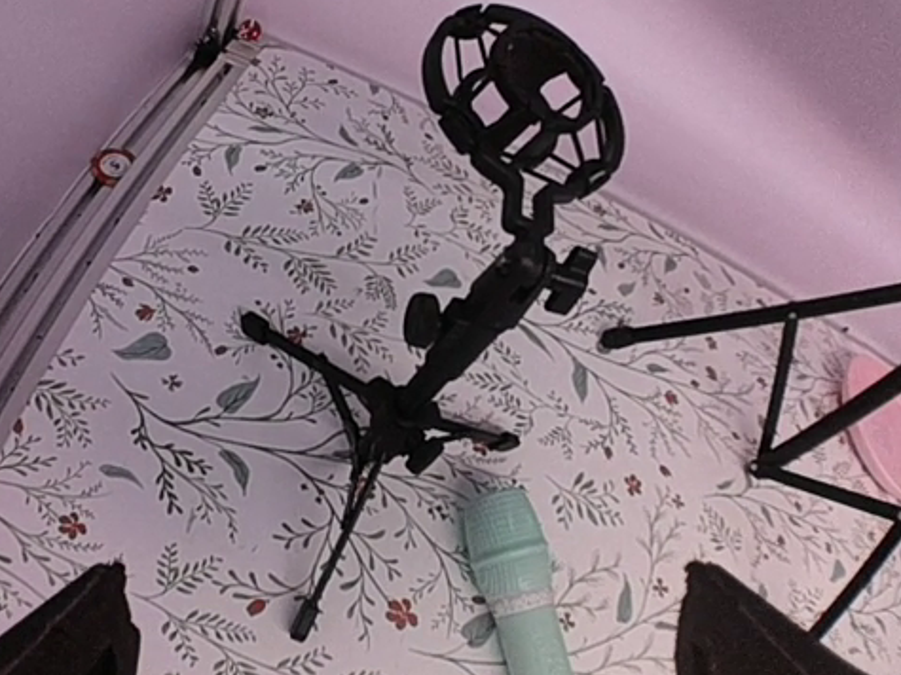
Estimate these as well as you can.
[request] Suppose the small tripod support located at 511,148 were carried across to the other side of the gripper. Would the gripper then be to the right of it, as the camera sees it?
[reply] yes
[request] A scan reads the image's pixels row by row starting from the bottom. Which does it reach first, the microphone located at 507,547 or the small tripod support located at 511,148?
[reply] the microphone
